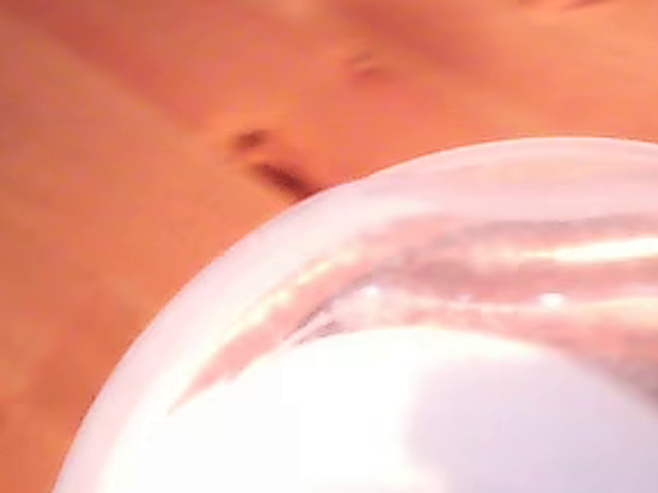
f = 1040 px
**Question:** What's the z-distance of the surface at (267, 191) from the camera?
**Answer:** 311 millimeters

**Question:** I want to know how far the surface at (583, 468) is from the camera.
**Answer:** 217 millimeters

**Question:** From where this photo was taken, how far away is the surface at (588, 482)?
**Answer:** 216 millimeters

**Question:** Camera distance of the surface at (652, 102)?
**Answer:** 274 millimeters

